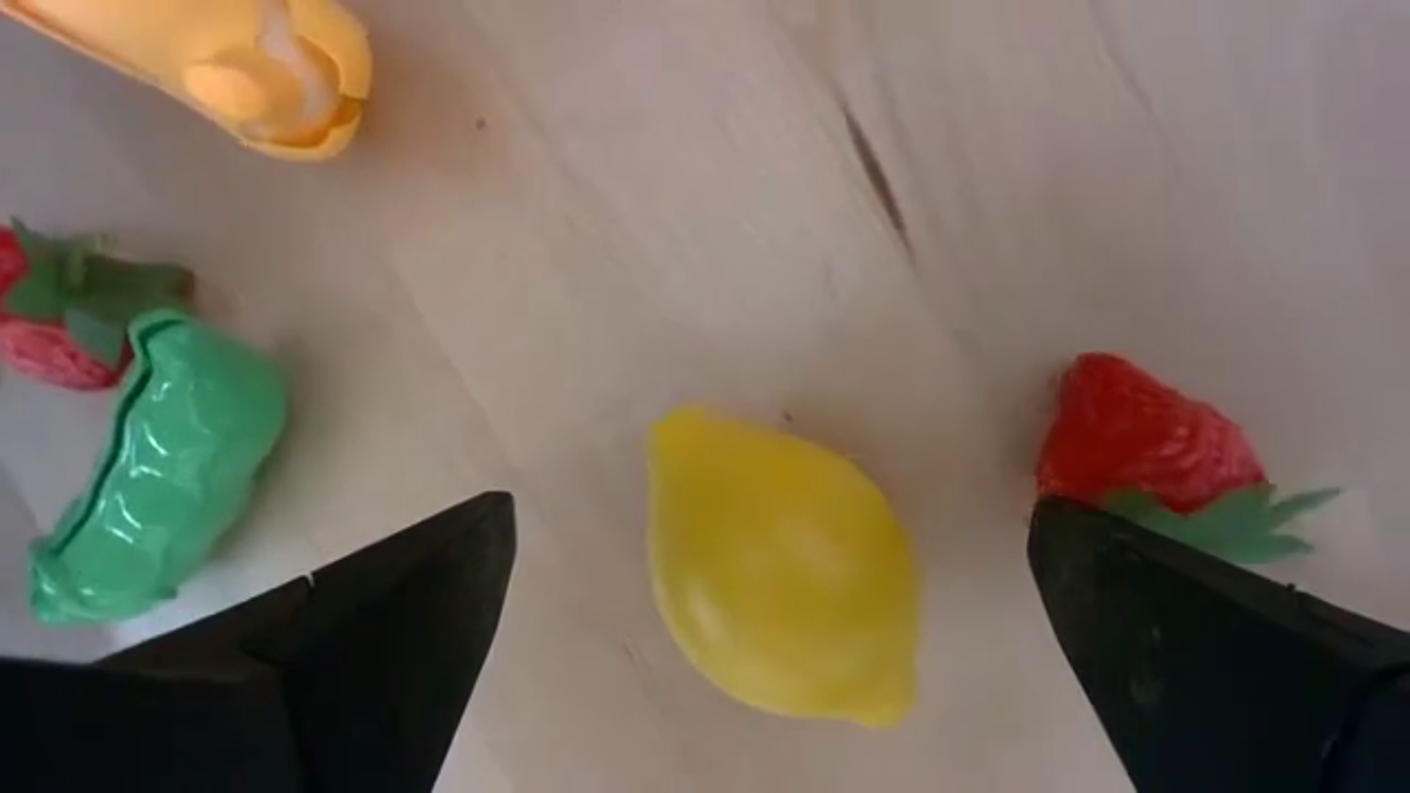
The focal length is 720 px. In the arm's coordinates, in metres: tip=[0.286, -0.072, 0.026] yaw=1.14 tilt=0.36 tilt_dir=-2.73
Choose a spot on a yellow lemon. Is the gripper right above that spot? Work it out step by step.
Yellow lemon: pixel (785, 576)
Going straight down, the gripper lands at: (777, 528)
Error right in the picture ~ 0.004 m
Error up in the picture ~ -0.004 m
Picture right, in the arm's axes = (cos(yaw), sin(yaw)) = (cos(1.14), sin(1.14)) = (0.418, 0.909)
Picture up, in the arm's axes = (-sin(yaw), cos(yaw)) = (-0.909, 0.418)
Move = error right * picture right + error up * picture up = 0.004 * (0.418, 0.909) + (-0.004) * (-0.909, 0.418) = (0.005, 0.002) m
New position = tip + move = (0.286, -0.072) + (0.005, 0.002) = (0.291, -0.070) m
Length of the move = sqrt(0.005**2 + 0.002**2) = 0.005 m
Lined up (within 0.02 m)? 0.005 < 0.02, so yes
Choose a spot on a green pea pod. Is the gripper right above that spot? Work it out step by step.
Green pea pod: pixel (203, 404)
Going straight down, the gripper lands at: (777, 528)
Error right in the picture ~ -0.116 m
Error up in the picture ~ 0.015 m
Picture right, in the arm's axes = (cos(yaw), sin(yaw)) = (cos(1.14), sin(1.14)) = (0.418, 0.909)
Picture up, in the arm's axes = (-sin(yaw), cos(yaw)) = (-0.909, 0.418)
Move = error right * picture right + error up * picture up = -0.116 * (0.418, 0.909) + 0.015 * (-0.909, 0.418) = (-0.062, -0.099) m
New position = tip + move = (0.286, -0.072) + (-0.062, -0.099) = (0.224, -0.171) m
Length of the move = sqrt((-0.062)**2 + (-0.099)**2) = 0.117 m
Lined up (within 0.02 m)? 0.117 >= 0.02, so no
